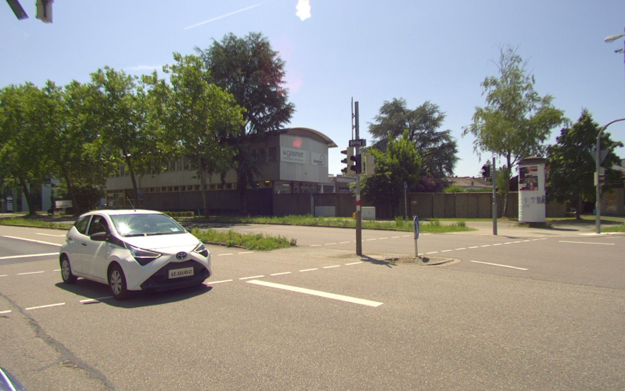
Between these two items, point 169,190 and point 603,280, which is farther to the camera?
point 169,190

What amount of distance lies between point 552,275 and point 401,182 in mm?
24073

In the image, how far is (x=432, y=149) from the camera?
61.0 metres

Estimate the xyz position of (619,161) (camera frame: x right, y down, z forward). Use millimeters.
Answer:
(22860, -2471, 28075)

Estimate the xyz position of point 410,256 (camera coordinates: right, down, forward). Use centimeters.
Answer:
(269, 165, 1023)

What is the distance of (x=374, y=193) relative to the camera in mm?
32569

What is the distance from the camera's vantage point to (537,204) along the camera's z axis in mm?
22916

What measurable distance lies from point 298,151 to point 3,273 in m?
32.6

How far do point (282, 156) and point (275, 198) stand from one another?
4391 millimetres

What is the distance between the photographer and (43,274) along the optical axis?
8519 millimetres

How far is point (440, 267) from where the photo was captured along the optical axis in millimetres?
8202

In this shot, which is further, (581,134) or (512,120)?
(512,120)

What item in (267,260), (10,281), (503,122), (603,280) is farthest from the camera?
(503,122)

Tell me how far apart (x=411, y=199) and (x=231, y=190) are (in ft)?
67.7

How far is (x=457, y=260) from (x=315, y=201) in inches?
1121

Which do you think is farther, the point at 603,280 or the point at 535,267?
the point at 535,267

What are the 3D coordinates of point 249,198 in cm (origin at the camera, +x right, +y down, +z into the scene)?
(-713, 31, 4133)

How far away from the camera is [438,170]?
6258cm

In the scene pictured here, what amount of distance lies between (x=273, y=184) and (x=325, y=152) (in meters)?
8.92

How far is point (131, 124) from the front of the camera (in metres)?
32.2

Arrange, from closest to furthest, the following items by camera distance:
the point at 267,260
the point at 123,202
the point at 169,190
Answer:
the point at 267,260
the point at 169,190
the point at 123,202

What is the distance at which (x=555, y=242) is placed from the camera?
13.6m

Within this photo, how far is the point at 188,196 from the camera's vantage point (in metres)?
48.0
